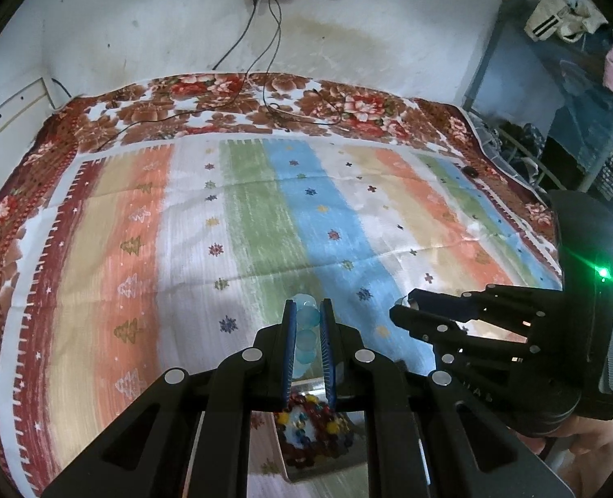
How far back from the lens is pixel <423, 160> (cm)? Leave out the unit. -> 75.3
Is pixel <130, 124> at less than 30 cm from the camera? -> No.
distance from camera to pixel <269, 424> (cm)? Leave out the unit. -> 21.6
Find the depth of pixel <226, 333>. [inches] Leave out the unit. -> 10.8
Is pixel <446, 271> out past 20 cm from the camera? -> Yes.
